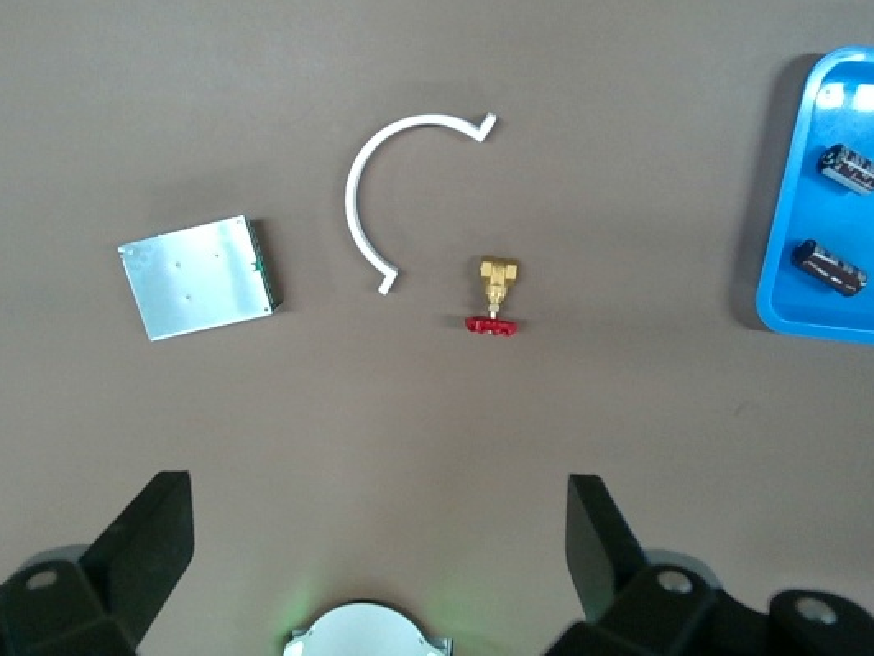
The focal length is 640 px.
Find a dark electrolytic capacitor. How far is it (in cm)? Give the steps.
Position in the image: (846, 278)
Edges: (798, 248), (862, 289)
Size in pixels = sqrt((862 - 798)**2 + (289 - 248)**2) = 76 px
True size ~ 6.8 cm
Depth = focal length * true size / size in pixels = 640 * 6.8 / 76 = 57.3 cm
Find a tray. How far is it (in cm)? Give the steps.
Position in the image: (871, 101)
Edges: (848, 48), (848, 339)
Size in pixels = 339 - 48 = 291 px
True size ~ 26.6 cm
Depth = focal length * true size / size in pixels = 640 * 26.6 / 291 = 58.5 cm
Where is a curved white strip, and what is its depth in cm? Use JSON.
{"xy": [431, 120], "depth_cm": 59.4}
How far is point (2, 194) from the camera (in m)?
0.640
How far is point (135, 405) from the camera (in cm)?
68.3
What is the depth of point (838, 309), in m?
0.625
